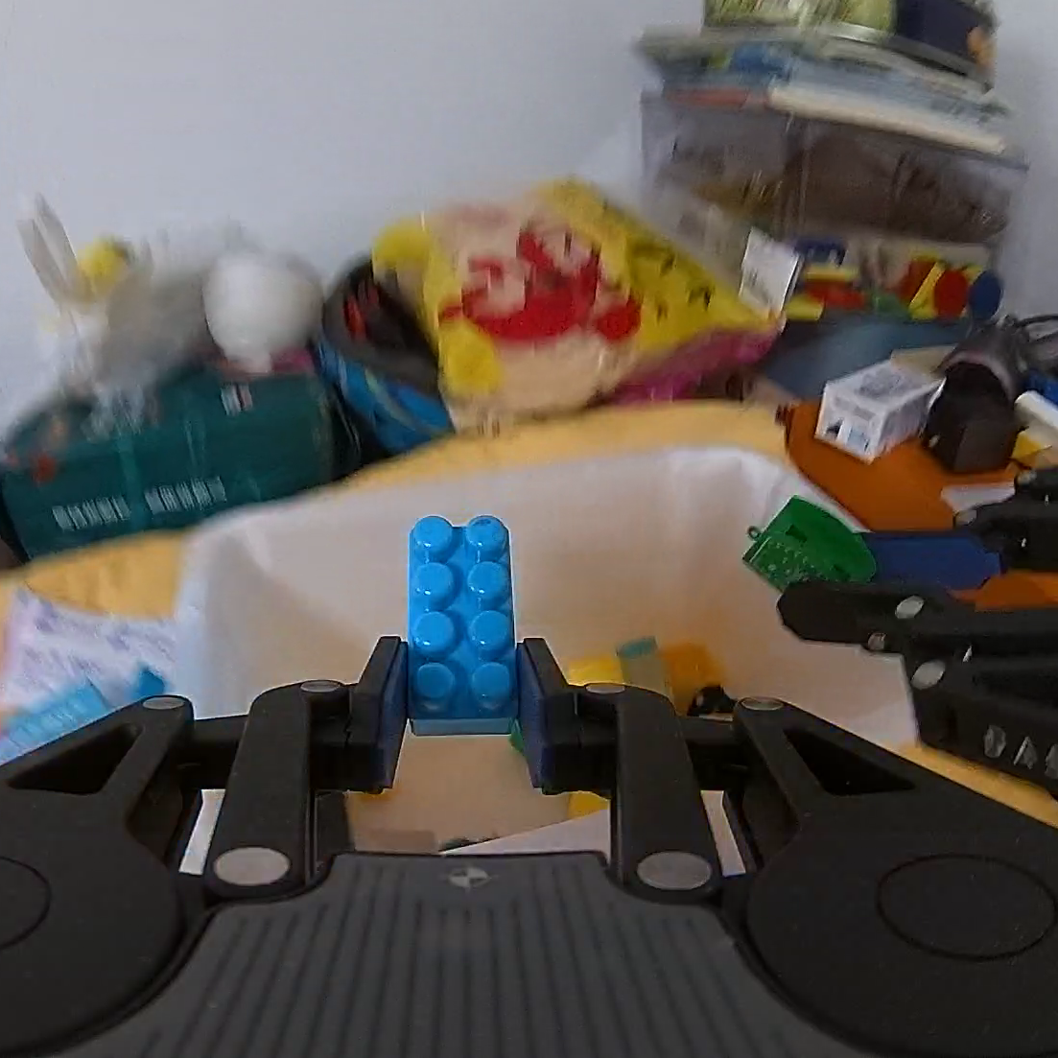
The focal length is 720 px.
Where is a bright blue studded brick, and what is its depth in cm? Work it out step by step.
Position in the image: (461, 619)
Edge pixels: (408, 624), (514, 624)
Size in the image = 514 - 408 = 106 px
True size ≈ 2.1 cm
Distance = focal length * true size / size in the image = 720 * 2.1 / 106 = 14.3 cm
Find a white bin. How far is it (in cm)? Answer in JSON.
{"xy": [652, 504], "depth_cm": 33.4}
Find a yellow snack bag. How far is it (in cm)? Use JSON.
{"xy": [556, 312], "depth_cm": 45.5}
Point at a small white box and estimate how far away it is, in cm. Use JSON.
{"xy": [868, 408], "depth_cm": 39.9}
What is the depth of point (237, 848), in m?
0.063
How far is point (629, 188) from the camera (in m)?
0.664
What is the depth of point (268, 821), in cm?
6.8
